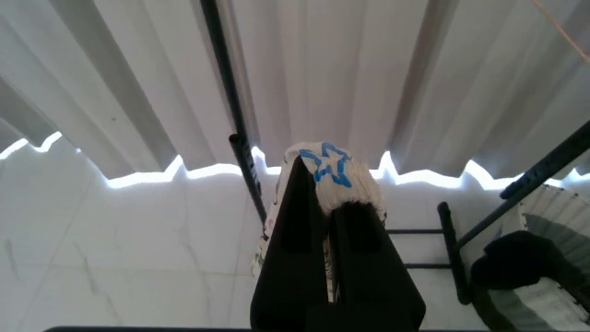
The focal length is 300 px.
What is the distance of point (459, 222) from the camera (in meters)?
1.26

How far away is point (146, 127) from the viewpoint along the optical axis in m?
1.22

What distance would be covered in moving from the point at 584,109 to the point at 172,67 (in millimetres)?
1347

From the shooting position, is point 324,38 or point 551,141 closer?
point 324,38

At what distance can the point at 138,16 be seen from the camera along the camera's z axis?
0.83 metres

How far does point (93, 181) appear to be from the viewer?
1433mm

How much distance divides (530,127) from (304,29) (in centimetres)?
89.2

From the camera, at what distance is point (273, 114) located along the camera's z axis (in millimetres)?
1144

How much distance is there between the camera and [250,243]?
126.5 centimetres

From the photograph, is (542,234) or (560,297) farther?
(542,234)

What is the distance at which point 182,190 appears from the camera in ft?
4.58

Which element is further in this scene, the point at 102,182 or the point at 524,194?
the point at 102,182

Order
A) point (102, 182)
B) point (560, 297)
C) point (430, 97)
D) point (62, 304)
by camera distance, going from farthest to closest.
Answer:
1. point (102, 182)
2. point (62, 304)
3. point (430, 97)
4. point (560, 297)

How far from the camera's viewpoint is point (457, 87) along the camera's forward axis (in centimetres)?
94.7

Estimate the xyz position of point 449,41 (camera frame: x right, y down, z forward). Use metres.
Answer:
(0.438, -0.353, 0.831)

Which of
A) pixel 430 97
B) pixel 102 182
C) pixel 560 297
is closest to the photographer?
pixel 560 297

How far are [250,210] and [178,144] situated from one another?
0.42m

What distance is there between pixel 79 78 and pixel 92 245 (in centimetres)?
71.1

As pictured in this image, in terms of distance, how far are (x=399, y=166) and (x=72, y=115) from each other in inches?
52.44

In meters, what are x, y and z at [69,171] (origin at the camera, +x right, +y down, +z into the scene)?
(-1.085, 0.017, 1.460)

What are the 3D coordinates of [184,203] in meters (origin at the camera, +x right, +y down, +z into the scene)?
(-0.486, 0.159, 1.366)

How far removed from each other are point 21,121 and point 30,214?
452 mm

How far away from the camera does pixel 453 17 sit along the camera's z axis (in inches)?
30.67
